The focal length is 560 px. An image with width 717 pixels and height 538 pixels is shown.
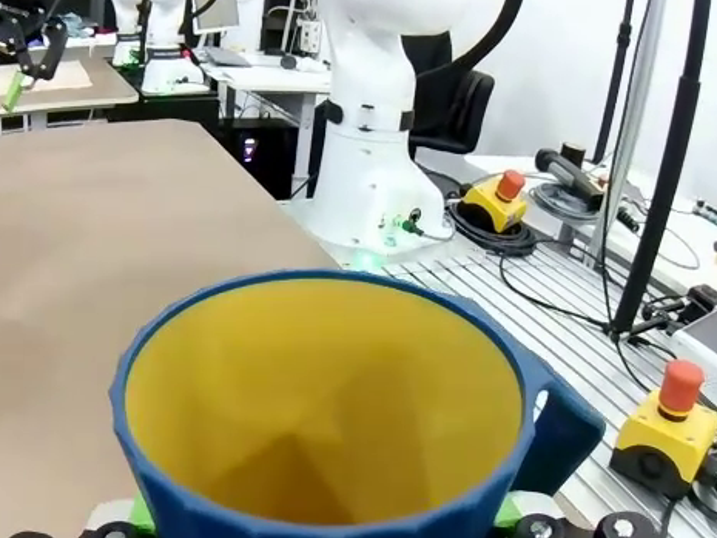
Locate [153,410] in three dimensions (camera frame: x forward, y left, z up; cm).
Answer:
(10.2, 4.0, -2.8)

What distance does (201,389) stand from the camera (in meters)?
0.118

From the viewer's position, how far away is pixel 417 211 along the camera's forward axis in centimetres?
76.4

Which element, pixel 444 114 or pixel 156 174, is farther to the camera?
pixel 444 114

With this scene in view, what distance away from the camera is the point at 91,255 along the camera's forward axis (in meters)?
0.371

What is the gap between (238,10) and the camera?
8.345 ft

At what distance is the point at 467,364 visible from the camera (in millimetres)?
115

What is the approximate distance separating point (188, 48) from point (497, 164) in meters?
1.043

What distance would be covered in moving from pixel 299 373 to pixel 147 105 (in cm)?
159.1

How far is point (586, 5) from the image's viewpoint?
7.922 ft

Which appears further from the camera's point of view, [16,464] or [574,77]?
[574,77]

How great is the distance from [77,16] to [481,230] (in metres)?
3.814

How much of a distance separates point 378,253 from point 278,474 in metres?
0.593

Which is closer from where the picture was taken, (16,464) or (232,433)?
(232,433)

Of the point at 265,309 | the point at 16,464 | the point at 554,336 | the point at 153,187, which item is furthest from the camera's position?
the point at 554,336

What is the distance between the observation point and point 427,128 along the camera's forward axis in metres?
2.396

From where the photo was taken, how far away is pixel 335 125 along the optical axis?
27.69 inches

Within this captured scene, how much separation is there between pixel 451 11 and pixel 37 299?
533 mm

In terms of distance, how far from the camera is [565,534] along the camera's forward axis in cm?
9.5

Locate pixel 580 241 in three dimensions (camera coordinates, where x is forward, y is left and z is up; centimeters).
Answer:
(86.7, -36.4, 4.8)

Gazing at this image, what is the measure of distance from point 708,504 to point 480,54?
1.895 ft

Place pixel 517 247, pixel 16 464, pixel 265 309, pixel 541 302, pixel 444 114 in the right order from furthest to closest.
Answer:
pixel 444 114
pixel 517 247
pixel 541 302
pixel 16 464
pixel 265 309

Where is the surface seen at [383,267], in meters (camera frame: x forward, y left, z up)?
(0.715, -0.032, 0.002)
